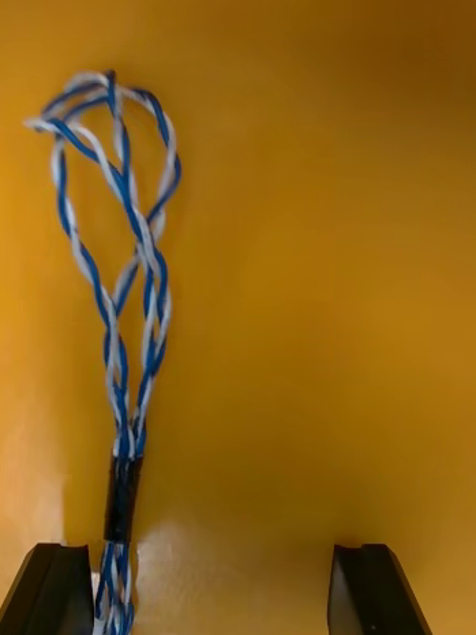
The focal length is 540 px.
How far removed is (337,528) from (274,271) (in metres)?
0.051

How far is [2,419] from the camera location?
0.101m

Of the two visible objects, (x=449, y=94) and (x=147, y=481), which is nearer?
(x=449, y=94)

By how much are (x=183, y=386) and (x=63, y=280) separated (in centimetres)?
2.9

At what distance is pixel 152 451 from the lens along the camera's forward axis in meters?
0.102

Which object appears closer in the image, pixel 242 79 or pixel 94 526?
pixel 242 79

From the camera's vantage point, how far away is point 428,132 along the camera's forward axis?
84mm

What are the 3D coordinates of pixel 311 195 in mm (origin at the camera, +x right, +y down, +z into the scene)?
(12, -20, 88)

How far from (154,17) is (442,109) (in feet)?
0.154

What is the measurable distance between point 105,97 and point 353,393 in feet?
0.213

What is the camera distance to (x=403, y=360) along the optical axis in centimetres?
9.4

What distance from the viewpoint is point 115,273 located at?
0.303ft

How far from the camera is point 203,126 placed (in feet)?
0.281

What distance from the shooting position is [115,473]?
0.099 meters

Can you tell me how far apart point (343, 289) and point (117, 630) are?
82mm

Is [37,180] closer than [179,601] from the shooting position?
Yes

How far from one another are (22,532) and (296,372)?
0.065 m

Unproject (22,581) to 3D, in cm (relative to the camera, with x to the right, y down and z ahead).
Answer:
(-3.7, 4.5, 9.1)

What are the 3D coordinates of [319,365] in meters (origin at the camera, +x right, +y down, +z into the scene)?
(0.014, 0.008, 0.095)

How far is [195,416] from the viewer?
9.9 centimetres

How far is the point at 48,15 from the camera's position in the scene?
0.082 metres
